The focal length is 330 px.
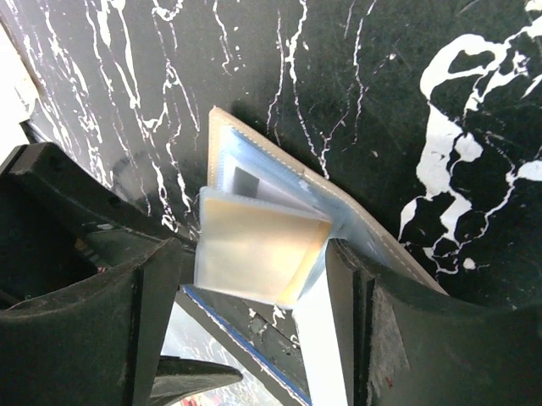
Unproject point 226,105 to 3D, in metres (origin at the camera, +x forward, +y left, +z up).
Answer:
(0.167, 0.023, 0.051)

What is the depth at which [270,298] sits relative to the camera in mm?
184

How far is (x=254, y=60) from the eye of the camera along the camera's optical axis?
0.140m

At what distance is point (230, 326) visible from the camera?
13.07 inches

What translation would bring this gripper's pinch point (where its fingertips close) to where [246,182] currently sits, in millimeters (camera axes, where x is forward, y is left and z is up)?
(3, 4, 28)

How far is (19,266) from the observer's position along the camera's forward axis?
13.9 centimetres

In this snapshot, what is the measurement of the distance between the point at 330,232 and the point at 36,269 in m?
0.131

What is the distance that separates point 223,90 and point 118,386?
131 mm

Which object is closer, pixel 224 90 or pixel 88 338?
pixel 88 338

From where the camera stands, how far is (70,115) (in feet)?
1.166

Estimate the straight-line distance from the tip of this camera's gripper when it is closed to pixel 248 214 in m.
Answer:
0.013

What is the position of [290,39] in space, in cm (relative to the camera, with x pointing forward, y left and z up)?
(12.3, -0.7, 6.2)

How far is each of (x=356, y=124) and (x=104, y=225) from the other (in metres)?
0.127

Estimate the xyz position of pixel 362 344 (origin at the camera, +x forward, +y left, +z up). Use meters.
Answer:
(0.098, -0.027, -0.041)

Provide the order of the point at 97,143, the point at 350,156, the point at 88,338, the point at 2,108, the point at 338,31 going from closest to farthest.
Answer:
the point at 88,338, the point at 338,31, the point at 350,156, the point at 97,143, the point at 2,108

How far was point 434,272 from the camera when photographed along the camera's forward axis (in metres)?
0.129

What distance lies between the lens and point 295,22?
0.118m

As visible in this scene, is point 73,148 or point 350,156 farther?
point 73,148

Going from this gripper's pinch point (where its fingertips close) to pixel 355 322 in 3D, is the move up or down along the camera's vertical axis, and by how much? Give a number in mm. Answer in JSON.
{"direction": "down", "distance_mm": 20}

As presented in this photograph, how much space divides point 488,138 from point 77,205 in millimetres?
163

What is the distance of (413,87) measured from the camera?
101 millimetres

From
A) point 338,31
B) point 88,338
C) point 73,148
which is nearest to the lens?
point 88,338

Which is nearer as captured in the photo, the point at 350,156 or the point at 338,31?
the point at 338,31

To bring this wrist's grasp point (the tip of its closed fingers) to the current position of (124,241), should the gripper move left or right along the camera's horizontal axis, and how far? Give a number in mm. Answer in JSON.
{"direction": "left", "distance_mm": 68}

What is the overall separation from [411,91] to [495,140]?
28 mm

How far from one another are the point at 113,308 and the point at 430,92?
0.347 ft

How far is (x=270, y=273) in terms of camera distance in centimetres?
17.0
